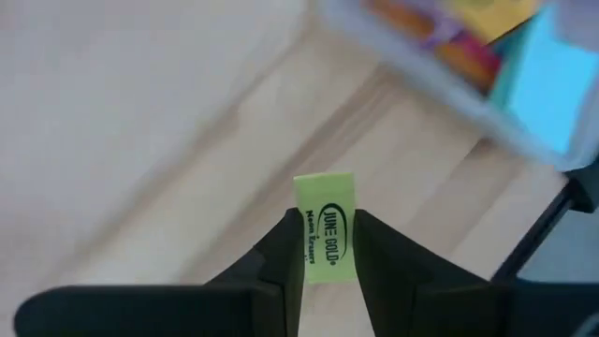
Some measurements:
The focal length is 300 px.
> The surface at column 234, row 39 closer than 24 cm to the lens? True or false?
True.
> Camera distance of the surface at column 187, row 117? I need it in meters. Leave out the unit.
0.165
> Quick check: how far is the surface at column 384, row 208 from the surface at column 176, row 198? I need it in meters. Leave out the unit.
0.130
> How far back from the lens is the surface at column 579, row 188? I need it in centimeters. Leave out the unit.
25.5
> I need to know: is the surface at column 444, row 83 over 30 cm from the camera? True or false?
False.
